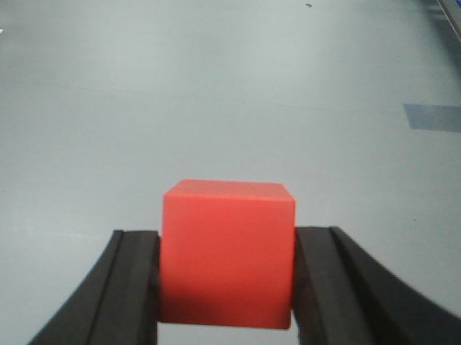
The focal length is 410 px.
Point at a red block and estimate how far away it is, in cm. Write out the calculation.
Pixel: (228, 242)
Edges: (161, 250), (293, 256)
Apparent size = sqrt((293 - 161)**2 + (256 - 250)**2) = 132 px
Real size ~ 3.5 cm
Depth = focal length * real size / apparent size = 410 * 3.5 / 132 = 10.9 cm
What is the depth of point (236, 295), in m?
0.11
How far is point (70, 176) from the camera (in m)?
1.38
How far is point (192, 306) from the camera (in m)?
0.11
